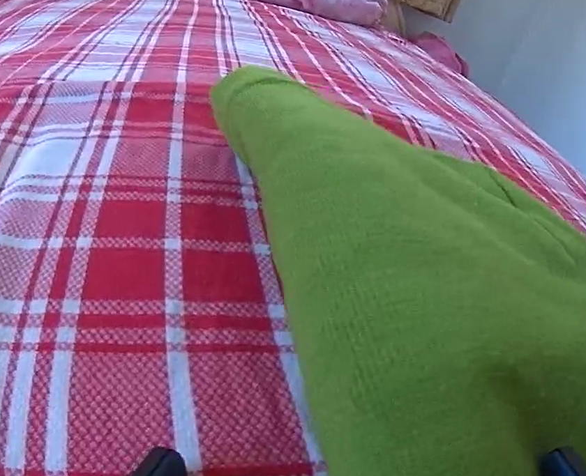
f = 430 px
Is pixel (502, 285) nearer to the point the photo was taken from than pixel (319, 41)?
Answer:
yes
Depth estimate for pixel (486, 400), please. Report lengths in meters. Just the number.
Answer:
0.089
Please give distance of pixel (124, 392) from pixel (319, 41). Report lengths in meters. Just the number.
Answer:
0.652
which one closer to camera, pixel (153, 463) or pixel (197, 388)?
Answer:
pixel (153, 463)
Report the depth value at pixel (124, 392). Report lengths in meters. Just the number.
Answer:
0.121
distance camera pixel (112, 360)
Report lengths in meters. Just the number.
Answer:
0.129
